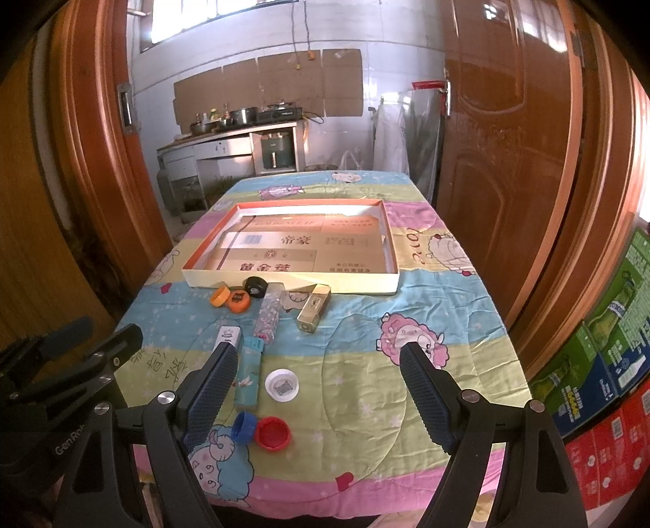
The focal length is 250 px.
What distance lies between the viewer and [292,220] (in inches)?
18.61

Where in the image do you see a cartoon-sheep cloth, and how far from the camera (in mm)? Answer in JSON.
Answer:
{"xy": [365, 379], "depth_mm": 220}

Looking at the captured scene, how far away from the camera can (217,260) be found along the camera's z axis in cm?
38.4

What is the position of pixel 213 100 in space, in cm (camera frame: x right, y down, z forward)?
(-98.9, -164.9, 174.1)

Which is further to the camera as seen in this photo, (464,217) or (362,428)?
(464,217)

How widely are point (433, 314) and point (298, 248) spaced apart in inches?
8.74

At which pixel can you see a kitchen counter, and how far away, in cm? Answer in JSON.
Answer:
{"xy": [228, 142], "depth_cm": 157.0}

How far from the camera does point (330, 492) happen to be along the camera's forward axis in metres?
0.142

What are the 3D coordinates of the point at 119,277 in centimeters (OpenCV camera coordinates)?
(-32.9, -0.2, 31.4)

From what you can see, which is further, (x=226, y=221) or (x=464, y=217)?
(x=464, y=217)

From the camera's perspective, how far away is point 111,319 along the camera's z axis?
292 mm

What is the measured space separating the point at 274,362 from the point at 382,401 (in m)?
0.112

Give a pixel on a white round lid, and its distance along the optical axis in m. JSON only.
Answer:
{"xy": [282, 384], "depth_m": 0.222}

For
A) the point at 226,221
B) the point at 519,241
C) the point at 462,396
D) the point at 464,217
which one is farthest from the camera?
the point at 464,217

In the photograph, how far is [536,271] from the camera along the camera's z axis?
0.442 meters

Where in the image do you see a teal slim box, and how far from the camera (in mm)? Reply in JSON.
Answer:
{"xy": [249, 372], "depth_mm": 226}

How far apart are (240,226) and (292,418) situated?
0.377 meters

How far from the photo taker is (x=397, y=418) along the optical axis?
187 mm

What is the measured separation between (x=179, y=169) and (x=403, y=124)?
1.757 m

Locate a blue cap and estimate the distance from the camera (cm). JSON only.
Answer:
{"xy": [243, 426], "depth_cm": 17.2}

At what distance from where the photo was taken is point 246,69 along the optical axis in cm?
156.9

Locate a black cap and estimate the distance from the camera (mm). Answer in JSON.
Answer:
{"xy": [255, 286], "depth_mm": 307}

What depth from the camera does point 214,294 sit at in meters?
0.315
